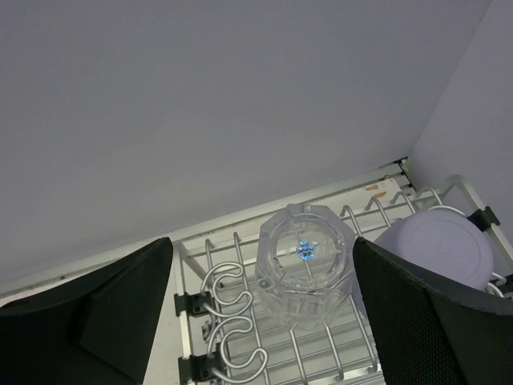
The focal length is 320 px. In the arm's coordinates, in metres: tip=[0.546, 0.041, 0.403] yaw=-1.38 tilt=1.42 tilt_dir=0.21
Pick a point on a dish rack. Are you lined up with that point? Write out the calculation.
Dish rack: pixel (218, 326)
Going straight down, the gripper lands at: (270, 278)
Gap right in the image ≈ -0.049 m
Gap up in the image ≈ -0.019 m
Image right, in the arm's axes = (cos(yaw), sin(yaw)) = (cos(-1.38), sin(-1.38)) = (0.190, -0.982)
Image up, in the arm's axes = (-sin(yaw), cos(yaw)) = (0.982, 0.190)
Move = gap right × image right + gap up × image up = -0.049 × (0.190, -0.982) + (-0.019) × (0.982, 0.190) = (-0.028, 0.045) m
Goal = tip + move = (0.546, 0.041) + (-0.028, 0.045) = (0.518, 0.086) m
Distance to move = √((-0.028)² + 0.045²) = 0.053 m
Lined up (within 0.02 m)? 0.053 ≥ 0.02, so no
